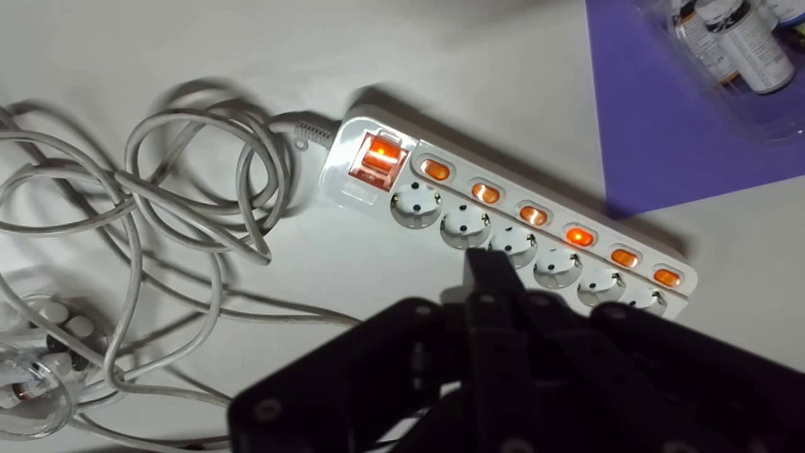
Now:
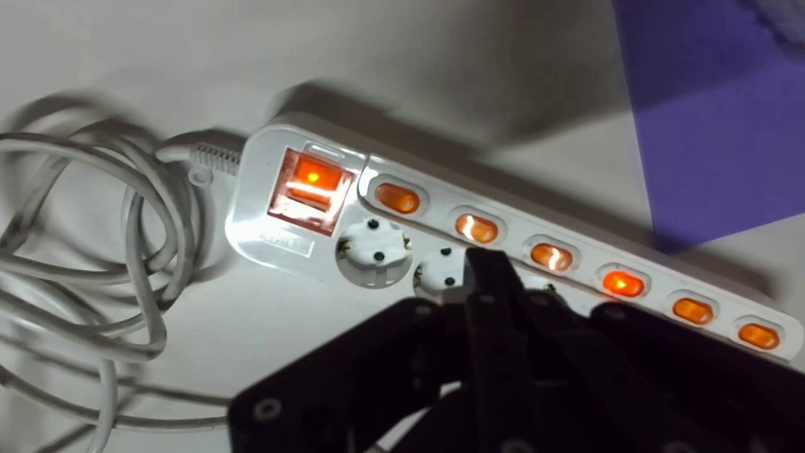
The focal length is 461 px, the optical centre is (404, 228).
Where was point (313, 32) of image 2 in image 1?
[385, 50]
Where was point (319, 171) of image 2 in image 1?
[385, 148]
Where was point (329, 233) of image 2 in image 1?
[388, 189]
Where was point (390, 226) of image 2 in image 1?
[427, 187]
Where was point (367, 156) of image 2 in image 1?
[418, 141]
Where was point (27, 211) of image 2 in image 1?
[171, 160]
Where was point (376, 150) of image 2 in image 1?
[423, 136]
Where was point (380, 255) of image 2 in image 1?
[417, 207]
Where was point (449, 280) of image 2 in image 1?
[463, 227]
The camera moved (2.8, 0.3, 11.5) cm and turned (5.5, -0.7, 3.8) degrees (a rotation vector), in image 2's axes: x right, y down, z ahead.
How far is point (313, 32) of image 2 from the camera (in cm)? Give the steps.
Same point in image 1: (385, 50)
Lens distortion: small
Corrected for the turn = (385, 50) rotated by (-5.5, 0.7, -3.8) degrees = (381, 101)
Parallax in y = 101 - 32 = 69 px
Pixels from centre = 101 - 228 = -127 px
Depth = (focal length × move down - pixels from centre × move ahead) / parallax = (461 × 0.3 - (-127) × 11.5) / 69 = (138.3 - (-1460.5)) / 69 = 1598.8 / 69 = 23.2 cm
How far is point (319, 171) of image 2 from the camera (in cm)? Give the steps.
Same point in image 1: (385, 148)
Lens distortion: small
Corrected for the turn = (385, 148) rotated by (-5.5, 0.7, -3.8) degrees = (387, 194)
Parallax in x = 387 - 319 = 68 px
Pixels from centre = 387 - 404 = -17 px
Depth = (focal length × move right - pixels from centre × move ahead) / parallax = (461 × 2.8 - (-17) × 11.5) / 68 = (1290.8 - (-195.5)) / 68 = 1486.3 / 68 = 21.9 cm
